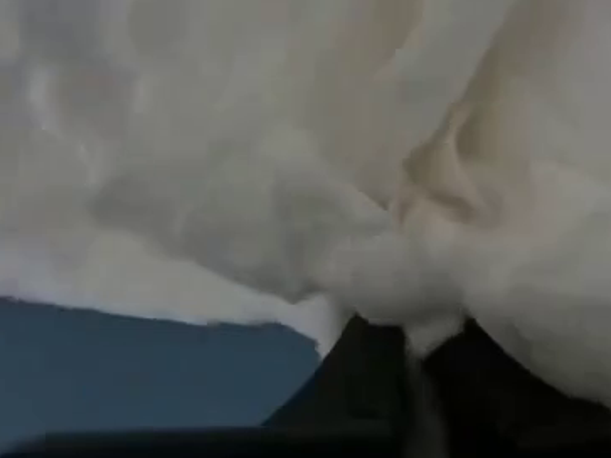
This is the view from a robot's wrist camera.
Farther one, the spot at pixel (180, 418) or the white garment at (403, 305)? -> the spot at pixel (180, 418)
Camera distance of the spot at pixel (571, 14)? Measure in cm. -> 11.5 centimeters
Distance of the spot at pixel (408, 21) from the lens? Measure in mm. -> 116 millimeters
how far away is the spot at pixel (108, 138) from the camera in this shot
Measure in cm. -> 13.1 centimeters
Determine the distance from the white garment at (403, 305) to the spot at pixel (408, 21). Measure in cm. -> 6.2 centimeters
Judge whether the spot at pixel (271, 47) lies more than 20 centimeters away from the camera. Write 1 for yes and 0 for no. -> 0
